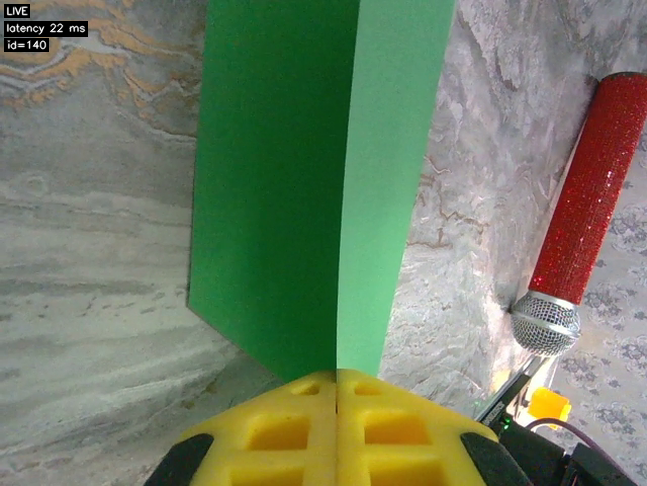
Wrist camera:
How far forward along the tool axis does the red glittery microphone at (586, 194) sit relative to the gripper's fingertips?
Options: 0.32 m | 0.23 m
0.23 m
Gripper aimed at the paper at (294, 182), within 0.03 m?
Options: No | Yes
No
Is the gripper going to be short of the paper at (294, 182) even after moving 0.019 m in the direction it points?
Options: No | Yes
No
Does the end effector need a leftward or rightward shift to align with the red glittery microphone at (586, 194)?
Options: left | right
right
